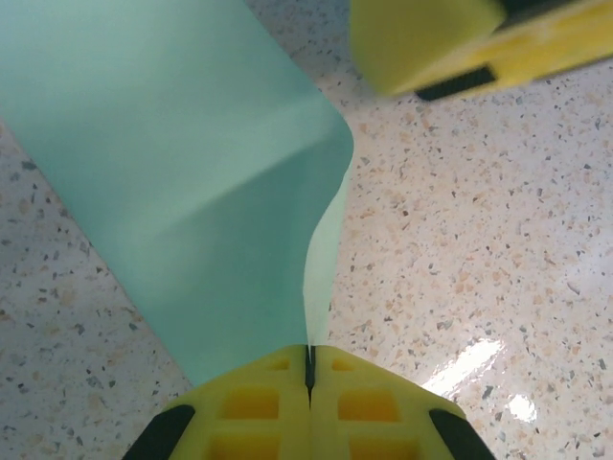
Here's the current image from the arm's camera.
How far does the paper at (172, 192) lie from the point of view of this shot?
5.4 in

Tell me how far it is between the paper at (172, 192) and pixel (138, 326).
1.9 in

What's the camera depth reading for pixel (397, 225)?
5.7 in

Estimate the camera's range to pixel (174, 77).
5.7 in

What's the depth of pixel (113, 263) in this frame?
5.1 in

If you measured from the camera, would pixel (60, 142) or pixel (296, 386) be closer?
pixel (296, 386)

